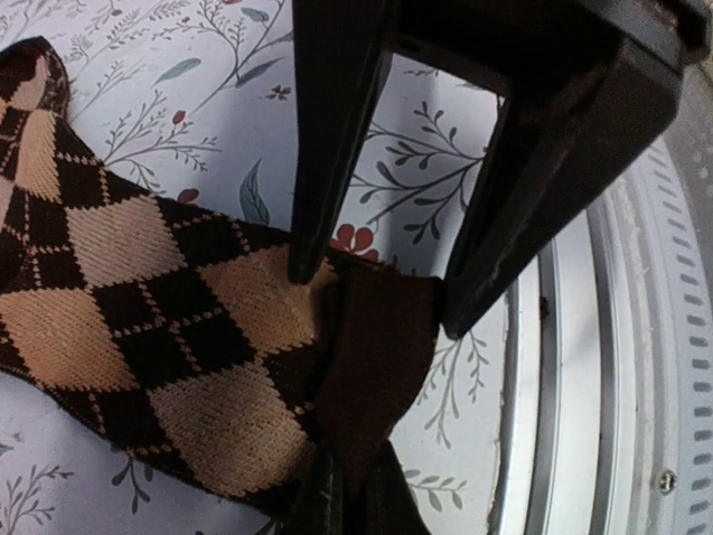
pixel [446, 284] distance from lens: 102 mm
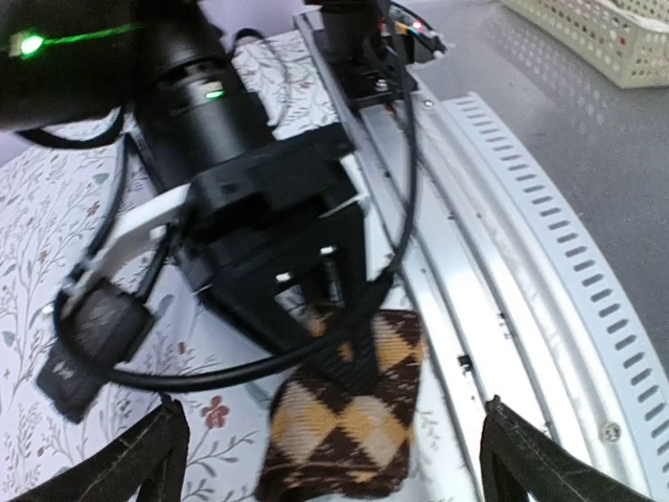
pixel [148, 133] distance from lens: 130 mm
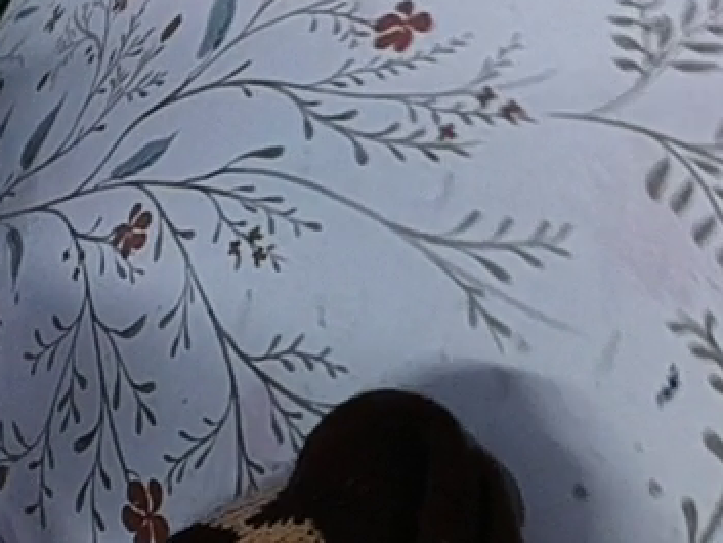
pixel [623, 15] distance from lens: 115 mm
